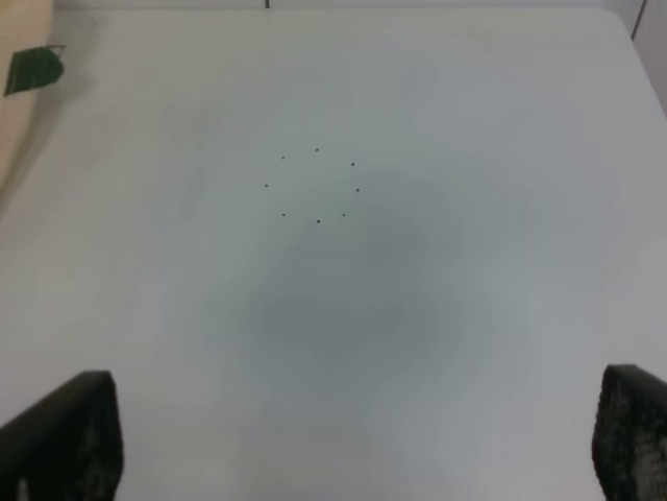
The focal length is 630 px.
more remote of pixel (70, 429) and pixel (17, 127) = pixel (17, 127)
pixel (588, 313) ↔ pixel (340, 174) distance (mm) = 224
camera range to pixel (488, 456) (mm) = 367
spatial distance pixel (70, 429) to pixel (488, 456) (mm) = 305
pixel (232, 259) depth from viewpoint (mm) = 474
pixel (340, 174) distance from lens (mm) = 538
closer to viewer pixel (536, 41) vs pixel (588, 313) = pixel (588, 313)
